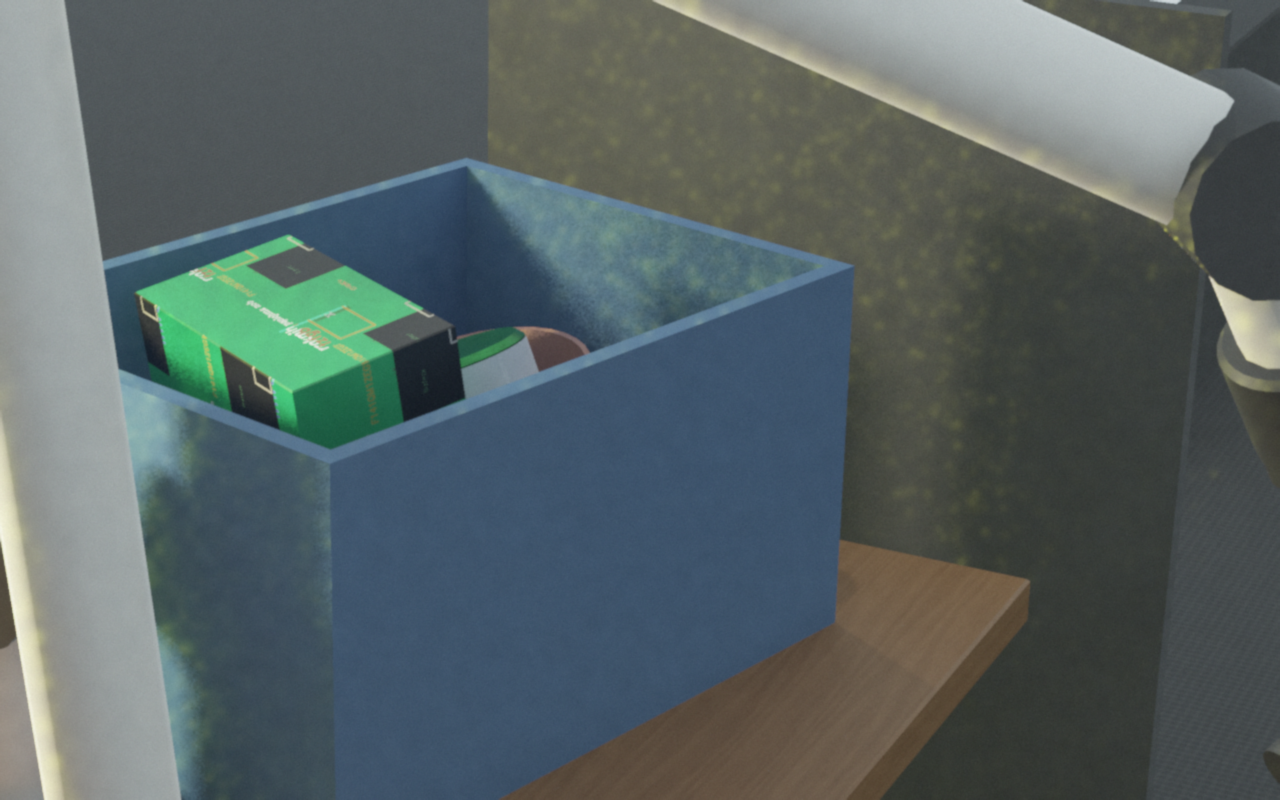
At what distance from the camera does the box at pixel <299, 344> appear?
1.42 metres.
Compared with the spot at <1078, 191>, is the spot at <447, 642> farther from the camera? True or false?
False.
Which of the spot at <830, 144> and the spot at <104, 650> is at the front, depth-wise?
The spot at <104, 650>.
Estimate the camera's range to the spot at <204, 270>.
1.51 metres.
which of the spot at <845, 532> and the spot at <818, 577> does the camera see from farther away
The spot at <845, 532>.
How much distance lies between the spot at <830, 144> and the box at pixel <299, 344>, point to point?
0.69 metres.
